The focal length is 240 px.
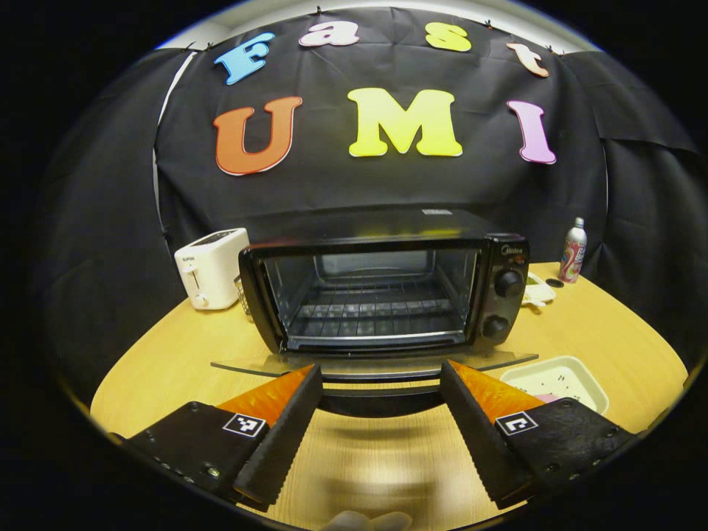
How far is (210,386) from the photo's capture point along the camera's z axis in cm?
25.8

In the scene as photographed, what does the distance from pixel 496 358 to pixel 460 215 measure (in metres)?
0.254

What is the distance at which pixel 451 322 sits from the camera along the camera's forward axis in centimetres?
31.0

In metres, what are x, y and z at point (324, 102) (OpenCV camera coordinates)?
(-0.111, -0.555, 0.547)

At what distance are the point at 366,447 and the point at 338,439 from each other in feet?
0.103

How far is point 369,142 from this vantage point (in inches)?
23.21

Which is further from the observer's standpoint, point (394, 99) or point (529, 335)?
point (394, 99)

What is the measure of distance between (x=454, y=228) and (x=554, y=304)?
33.4 centimetres

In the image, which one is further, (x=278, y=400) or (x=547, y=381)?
(x=547, y=381)

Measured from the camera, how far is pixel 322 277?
47.0 centimetres

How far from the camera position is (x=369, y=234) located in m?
0.245

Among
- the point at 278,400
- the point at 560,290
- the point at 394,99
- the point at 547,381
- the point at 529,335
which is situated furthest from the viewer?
the point at 394,99

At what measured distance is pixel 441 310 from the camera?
0.334 m

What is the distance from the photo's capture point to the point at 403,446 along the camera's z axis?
170 mm

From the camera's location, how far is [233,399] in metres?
0.092

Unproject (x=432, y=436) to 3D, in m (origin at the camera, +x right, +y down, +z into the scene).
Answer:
(0.075, 0.207, 0.175)

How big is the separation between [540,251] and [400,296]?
0.627 meters
